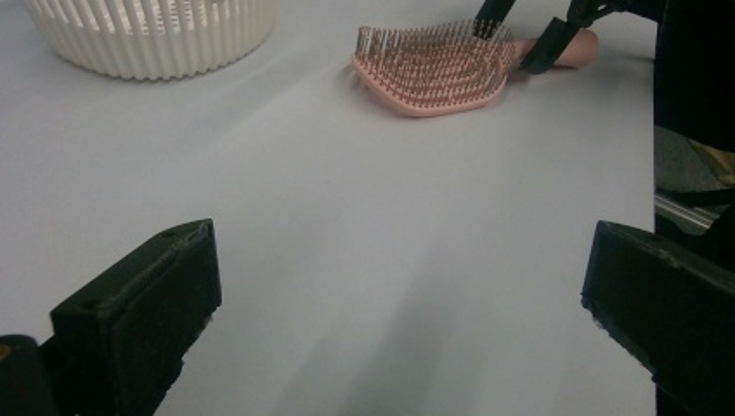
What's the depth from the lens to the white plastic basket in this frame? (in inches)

8

